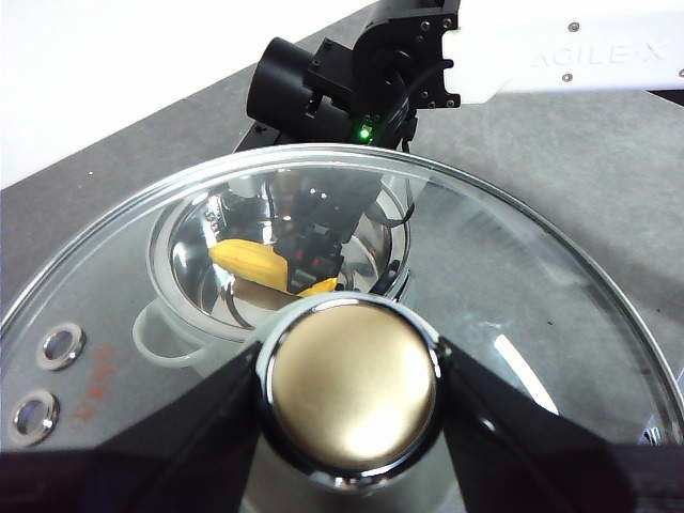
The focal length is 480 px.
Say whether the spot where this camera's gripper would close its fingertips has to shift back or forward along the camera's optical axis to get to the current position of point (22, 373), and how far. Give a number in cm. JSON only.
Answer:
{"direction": "forward", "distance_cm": 7.3}

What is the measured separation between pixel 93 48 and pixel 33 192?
0.704 ft

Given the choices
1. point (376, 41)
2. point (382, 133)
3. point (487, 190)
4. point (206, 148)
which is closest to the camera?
point (487, 190)

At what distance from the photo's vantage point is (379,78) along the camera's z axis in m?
0.305

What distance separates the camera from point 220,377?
0.106 metres

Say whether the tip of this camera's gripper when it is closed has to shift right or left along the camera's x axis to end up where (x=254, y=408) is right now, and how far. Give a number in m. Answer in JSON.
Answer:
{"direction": "left", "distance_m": 0.022}

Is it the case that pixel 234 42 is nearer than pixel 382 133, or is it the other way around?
pixel 382 133

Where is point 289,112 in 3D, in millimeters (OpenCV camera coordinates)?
(-42, -99, 332)

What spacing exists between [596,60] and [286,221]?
19.2cm

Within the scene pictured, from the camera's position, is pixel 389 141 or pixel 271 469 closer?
pixel 271 469

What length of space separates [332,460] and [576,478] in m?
0.048

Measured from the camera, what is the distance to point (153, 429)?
0.085m

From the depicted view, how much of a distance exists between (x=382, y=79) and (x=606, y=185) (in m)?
0.501

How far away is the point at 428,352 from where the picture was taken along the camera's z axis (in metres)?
0.112

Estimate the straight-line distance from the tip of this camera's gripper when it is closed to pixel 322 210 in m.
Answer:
0.160

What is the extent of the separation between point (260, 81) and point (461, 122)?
51.3cm

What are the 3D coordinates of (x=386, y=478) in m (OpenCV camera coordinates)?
(0.007, 0.044, 0.097)

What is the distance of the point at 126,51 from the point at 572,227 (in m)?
0.662

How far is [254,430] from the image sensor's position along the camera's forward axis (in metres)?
0.113

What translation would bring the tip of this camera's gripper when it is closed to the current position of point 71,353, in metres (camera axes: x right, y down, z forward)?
(-0.126, 0.017, 0.088)

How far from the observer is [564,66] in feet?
0.888

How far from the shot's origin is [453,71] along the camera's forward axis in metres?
0.290

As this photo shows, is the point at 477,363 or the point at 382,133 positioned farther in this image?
the point at 382,133

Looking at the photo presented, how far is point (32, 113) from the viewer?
64.5cm

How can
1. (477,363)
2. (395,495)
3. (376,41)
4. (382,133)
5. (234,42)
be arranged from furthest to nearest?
(234,42) → (382,133) → (376,41) → (395,495) → (477,363)

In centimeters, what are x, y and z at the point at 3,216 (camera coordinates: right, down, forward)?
(-46.0, -5.4, 64.8)

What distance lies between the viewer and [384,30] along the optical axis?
0.932ft
